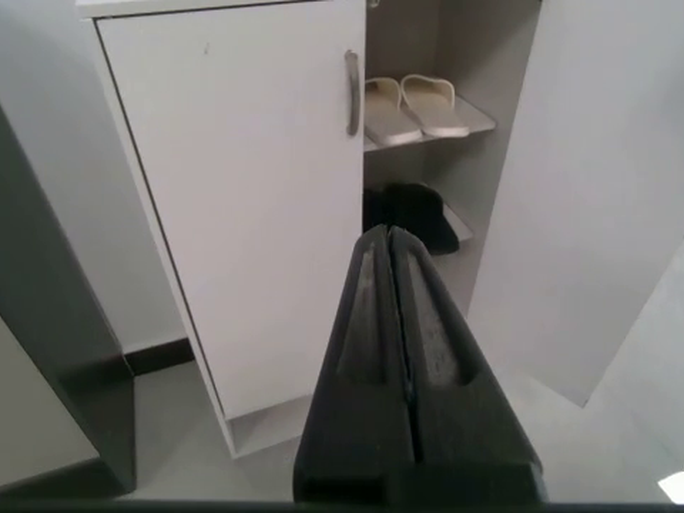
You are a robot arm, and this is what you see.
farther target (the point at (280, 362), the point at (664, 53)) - The point at (280, 362)
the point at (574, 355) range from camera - 676 mm
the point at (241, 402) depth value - 748 mm
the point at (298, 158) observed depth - 542 mm
